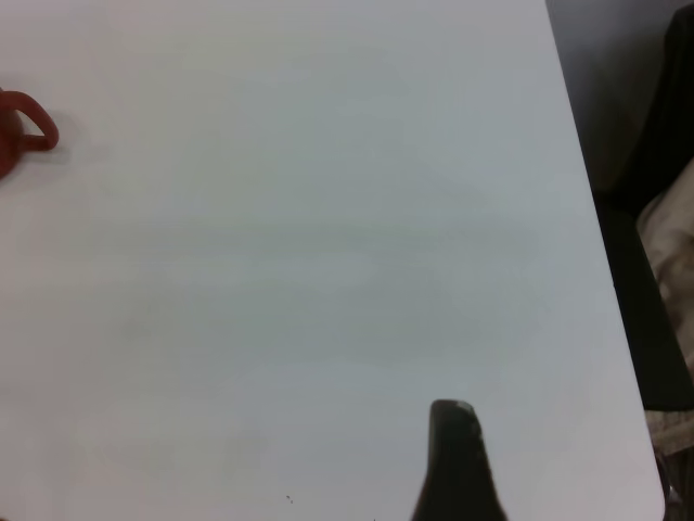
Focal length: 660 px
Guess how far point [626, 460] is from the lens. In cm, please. 45.9 centimetres
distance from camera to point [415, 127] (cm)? 59.9 centimetres
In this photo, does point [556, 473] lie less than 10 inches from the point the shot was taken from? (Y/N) N
